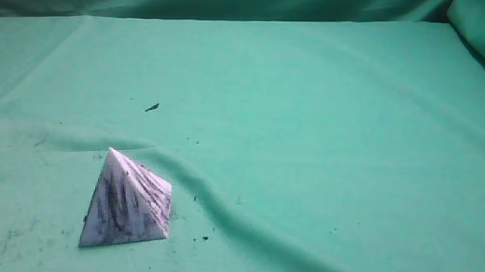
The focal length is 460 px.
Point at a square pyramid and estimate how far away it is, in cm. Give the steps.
Pixel: (127, 202)
Edges: (92, 196), (169, 221)
Apparent size = sqrt((169 - 92)^2 + (221 - 196)^2) = 81 px
Actual size: about 5.5 cm
Distance from the camera = focal length * actual size / apparent size = 460 * 5.5 / 81 = 31.2 cm
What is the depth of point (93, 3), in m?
0.691
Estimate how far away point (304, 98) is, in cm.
48.7
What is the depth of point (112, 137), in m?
0.425
